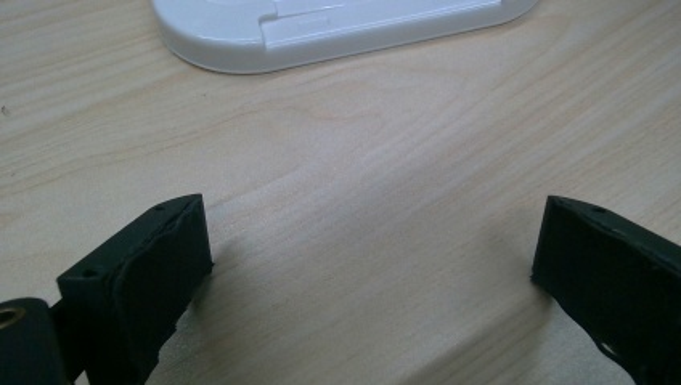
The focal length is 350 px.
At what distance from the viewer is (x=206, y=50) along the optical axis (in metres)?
0.125

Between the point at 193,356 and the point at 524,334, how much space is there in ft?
0.282

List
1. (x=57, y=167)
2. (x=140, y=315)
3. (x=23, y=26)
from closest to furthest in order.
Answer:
(x=140, y=315)
(x=57, y=167)
(x=23, y=26)

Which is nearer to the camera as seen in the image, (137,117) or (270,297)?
(270,297)

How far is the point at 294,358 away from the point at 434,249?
0.048 meters

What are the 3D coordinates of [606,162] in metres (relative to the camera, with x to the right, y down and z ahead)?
(0.088, -0.010, 0.115)

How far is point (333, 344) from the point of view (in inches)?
3.54

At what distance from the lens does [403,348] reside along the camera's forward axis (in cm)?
8.9

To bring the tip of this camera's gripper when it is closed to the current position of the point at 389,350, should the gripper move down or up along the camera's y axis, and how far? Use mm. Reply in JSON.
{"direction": "down", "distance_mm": 33}

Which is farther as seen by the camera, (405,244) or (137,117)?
(137,117)

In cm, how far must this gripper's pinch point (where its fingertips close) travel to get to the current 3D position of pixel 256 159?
4.2

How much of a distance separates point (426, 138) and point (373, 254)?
0.148 feet

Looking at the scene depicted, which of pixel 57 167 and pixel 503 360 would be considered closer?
pixel 503 360

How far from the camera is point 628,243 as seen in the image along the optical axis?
0.063 m

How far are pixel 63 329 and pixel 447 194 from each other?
9.7 centimetres

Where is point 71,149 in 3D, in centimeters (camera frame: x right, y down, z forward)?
(-9.1, -1.5, 11.7)

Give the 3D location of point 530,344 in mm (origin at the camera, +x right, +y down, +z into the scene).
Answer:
(49, 39, 90)

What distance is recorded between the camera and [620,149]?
0.117m

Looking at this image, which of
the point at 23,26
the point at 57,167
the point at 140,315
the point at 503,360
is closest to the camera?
the point at 140,315

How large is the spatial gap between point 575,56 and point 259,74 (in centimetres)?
12.4

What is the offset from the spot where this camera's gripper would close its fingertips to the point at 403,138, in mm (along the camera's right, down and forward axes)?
(12, -26, 5)

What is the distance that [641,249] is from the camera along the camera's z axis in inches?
2.39

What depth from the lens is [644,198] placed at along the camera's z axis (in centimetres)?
10.9

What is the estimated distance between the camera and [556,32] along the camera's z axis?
0.142 metres

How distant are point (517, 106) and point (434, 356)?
9.1cm

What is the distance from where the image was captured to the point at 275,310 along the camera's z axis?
0.094m

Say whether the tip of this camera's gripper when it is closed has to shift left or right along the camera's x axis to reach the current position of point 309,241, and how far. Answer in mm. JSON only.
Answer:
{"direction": "left", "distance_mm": 19}
